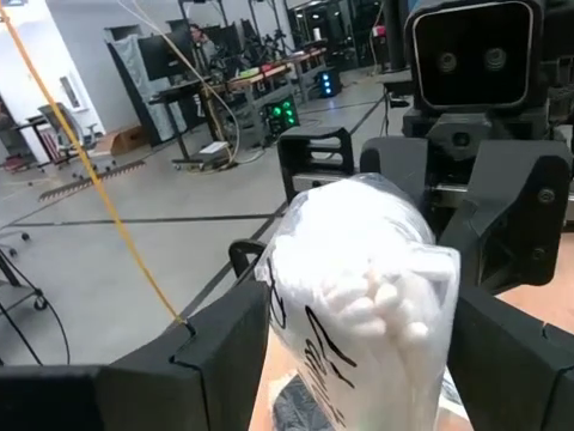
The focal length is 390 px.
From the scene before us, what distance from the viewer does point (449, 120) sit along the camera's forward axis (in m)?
0.163

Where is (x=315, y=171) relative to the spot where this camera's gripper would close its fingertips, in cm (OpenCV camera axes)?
(-0.2, -4.3, 9.6)

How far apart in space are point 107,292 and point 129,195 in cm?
213.4

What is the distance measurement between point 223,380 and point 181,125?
531.9 centimetres

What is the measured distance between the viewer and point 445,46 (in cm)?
15.5

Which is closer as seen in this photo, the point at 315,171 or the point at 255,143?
the point at 315,171

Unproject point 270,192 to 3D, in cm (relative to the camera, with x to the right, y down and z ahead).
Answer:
(-13.6, -20.5, 345.0)

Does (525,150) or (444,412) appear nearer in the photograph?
(525,150)

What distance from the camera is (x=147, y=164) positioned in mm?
5554

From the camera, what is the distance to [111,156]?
5.962m

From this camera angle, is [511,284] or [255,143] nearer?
[511,284]

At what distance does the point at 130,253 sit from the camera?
120.99 inches

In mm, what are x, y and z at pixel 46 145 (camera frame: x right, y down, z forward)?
(-3543, -1031, 5930)

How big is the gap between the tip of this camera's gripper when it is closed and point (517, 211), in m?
0.075

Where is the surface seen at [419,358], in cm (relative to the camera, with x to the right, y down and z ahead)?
(2.8, 3.0, 7.9)

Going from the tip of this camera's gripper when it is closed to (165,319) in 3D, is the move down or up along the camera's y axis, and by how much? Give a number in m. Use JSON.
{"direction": "down", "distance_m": 0.546}

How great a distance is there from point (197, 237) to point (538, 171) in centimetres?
295.1

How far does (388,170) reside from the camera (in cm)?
15.3

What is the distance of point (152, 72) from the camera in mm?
4255

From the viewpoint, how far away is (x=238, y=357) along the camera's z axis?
78 millimetres

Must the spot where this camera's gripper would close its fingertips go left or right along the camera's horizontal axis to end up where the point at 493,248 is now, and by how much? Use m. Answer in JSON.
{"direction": "right", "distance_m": 0.060}

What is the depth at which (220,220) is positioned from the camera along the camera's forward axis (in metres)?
3.150

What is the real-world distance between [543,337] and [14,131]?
6.954 meters

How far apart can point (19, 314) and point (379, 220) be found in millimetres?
3194

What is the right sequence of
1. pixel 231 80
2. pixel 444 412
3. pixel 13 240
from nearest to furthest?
pixel 444 412
pixel 13 240
pixel 231 80

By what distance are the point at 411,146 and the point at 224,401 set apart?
0.119 metres

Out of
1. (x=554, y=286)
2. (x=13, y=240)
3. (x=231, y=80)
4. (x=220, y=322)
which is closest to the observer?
(x=220, y=322)
